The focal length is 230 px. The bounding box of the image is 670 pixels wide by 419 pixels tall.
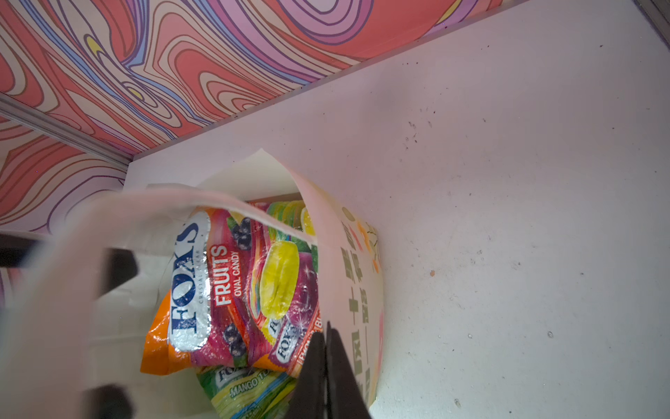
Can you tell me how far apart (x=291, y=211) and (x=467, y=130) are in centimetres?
32.4

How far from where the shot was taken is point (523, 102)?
1.103 feet

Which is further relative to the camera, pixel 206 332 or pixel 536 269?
pixel 536 269

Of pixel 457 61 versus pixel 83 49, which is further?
pixel 83 49

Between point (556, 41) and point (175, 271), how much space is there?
0.553 metres

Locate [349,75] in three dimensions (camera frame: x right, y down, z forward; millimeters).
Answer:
(57, -257, 481)

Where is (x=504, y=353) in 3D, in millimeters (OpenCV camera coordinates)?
(208, 153, 265)

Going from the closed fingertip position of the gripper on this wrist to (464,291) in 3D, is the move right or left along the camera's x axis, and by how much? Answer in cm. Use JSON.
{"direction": "right", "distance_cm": 18.2}

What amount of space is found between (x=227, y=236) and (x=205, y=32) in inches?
18.07

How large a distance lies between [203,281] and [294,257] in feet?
0.222

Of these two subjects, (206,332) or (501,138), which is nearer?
(206,332)

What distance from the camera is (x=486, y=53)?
38.0 centimetres

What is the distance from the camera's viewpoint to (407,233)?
0.344 m

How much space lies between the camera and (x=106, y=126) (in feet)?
2.123

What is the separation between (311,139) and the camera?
47.1 cm

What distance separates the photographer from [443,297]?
0.991 feet

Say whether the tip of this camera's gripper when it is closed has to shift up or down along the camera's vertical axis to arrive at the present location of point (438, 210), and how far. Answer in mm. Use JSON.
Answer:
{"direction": "up", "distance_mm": 49}

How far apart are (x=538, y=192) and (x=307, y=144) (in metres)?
0.364

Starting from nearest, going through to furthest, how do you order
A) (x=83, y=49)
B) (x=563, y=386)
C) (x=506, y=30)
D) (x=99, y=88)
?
(x=563, y=386) < (x=506, y=30) < (x=83, y=49) < (x=99, y=88)

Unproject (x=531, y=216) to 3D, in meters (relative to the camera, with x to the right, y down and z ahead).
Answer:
(0.263, 0.009, 0.293)

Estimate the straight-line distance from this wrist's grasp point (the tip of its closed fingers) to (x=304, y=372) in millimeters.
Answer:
24

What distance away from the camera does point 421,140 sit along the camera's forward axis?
379 mm

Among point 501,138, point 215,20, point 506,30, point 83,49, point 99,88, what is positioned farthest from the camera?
point 99,88

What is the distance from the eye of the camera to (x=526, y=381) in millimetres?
253

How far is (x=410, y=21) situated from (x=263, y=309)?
516 mm

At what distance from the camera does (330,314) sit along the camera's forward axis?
0.097 m

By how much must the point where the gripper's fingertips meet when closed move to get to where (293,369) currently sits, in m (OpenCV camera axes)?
(-0.018, 0.051, 0.064)
